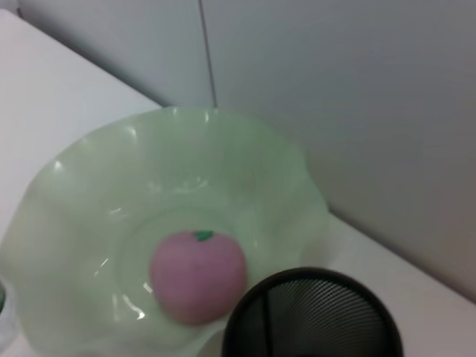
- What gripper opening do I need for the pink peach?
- around 6.4 centimeters
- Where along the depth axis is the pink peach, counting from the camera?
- around 33.8 centimeters
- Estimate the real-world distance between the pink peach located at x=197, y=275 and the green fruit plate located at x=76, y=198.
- around 12.9 centimeters
